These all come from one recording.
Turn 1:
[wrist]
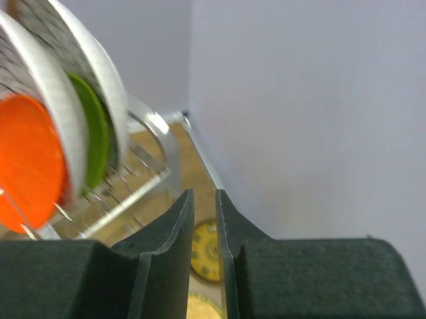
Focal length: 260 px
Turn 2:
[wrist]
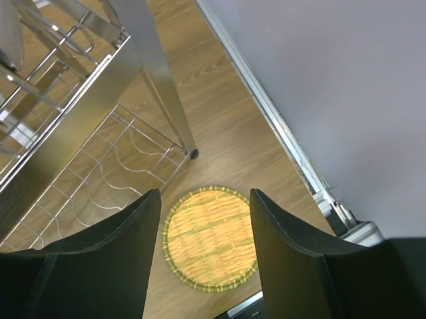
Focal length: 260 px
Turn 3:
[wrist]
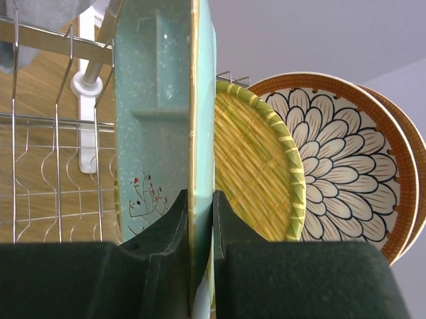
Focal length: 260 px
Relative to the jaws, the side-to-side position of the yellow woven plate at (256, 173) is 4 centimeters to the right.
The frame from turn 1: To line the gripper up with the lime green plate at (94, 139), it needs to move 10 centimeters to the left.
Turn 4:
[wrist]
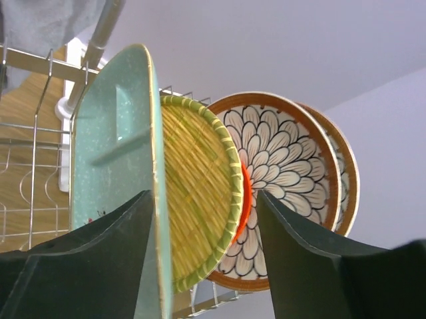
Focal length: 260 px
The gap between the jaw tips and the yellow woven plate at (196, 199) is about 8 centimeters.
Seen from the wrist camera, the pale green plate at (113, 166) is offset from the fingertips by 8 centimeters to the left.
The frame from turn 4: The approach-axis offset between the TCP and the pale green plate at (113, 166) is 6 centimeters.
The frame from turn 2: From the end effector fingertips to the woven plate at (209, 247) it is 34 centimeters.
